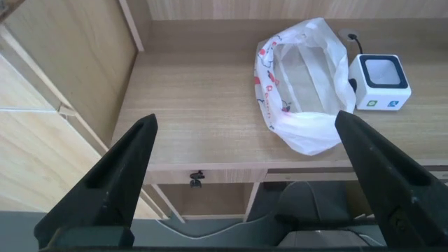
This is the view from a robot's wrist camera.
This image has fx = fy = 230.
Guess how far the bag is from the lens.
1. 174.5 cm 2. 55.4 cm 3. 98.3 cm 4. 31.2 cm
2
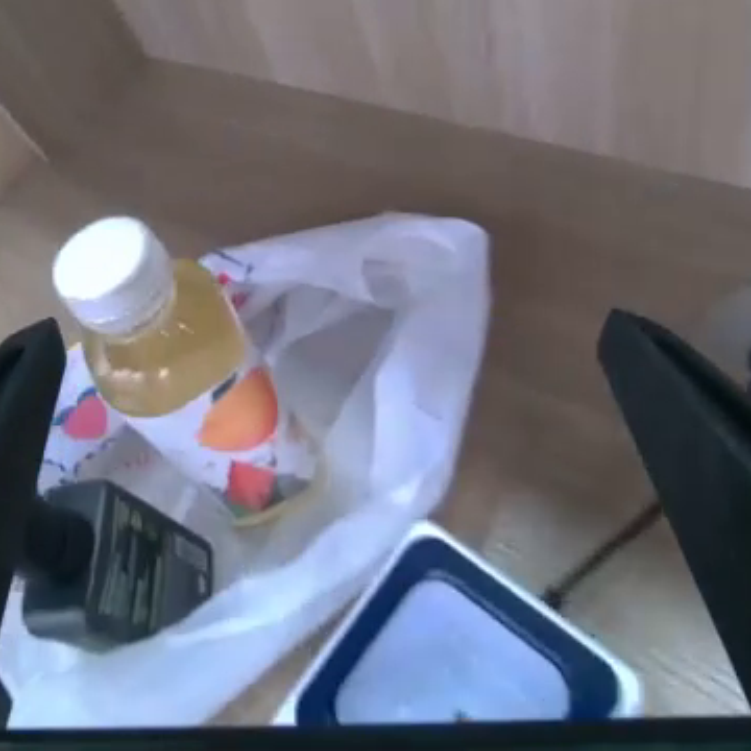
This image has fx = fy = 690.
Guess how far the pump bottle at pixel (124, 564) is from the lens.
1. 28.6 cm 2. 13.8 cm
1
